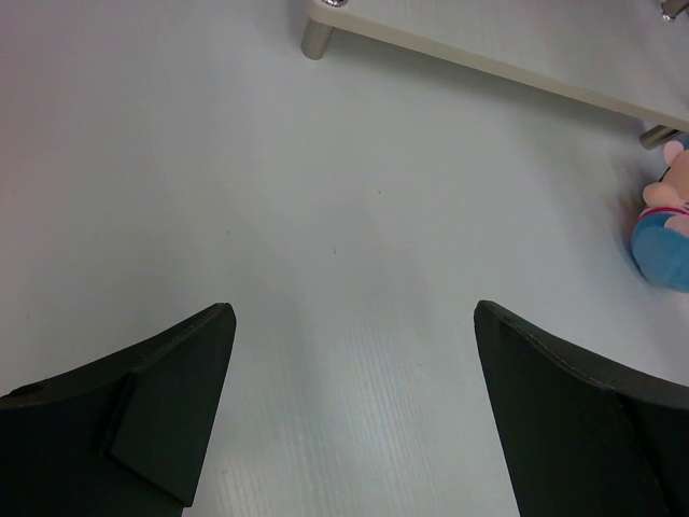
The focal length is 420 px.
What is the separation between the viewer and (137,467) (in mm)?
85

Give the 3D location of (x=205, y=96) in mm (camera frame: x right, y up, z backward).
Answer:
(-121, 136, -349)

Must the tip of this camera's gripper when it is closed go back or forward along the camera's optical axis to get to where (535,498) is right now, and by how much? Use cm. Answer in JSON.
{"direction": "back", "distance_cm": 5.1}

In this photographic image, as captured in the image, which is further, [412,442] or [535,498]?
[412,442]

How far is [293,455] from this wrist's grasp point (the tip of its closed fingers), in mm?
185

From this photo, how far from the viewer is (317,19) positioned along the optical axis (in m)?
0.357

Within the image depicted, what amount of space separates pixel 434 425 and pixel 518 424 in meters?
0.239

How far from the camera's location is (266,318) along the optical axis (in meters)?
0.310

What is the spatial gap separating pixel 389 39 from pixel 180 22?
7.24 inches

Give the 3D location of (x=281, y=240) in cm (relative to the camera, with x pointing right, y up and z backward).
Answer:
(-5.4, 1.5, -33.3)

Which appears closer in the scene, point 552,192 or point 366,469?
point 366,469

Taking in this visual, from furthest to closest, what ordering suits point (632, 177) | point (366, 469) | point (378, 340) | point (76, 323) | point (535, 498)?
point (632, 177), point (378, 340), point (366, 469), point (76, 323), point (535, 498)

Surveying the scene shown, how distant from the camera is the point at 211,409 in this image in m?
0.127

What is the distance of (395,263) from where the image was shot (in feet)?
1.189

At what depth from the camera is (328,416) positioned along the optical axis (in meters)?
0.304

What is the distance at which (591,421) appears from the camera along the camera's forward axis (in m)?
0.074

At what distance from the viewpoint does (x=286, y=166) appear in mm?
355

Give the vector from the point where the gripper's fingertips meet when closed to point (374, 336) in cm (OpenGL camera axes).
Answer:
(1.8, -4.2, -18.5)

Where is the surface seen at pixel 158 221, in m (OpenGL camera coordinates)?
(-0.139, 0.028, -0.305)

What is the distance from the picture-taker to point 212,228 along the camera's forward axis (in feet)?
1.040

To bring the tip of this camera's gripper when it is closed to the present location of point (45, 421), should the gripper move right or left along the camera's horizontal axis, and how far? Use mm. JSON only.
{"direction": "left", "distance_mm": 45}

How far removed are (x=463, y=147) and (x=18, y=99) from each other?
0.379 m

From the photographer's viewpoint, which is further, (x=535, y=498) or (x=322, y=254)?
(x=322, y=254)

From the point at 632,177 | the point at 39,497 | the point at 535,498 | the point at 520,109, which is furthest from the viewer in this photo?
the point at 632,177

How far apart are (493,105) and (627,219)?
0.686 ft

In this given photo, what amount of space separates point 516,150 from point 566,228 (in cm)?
10.1

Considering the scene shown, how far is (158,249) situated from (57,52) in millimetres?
175
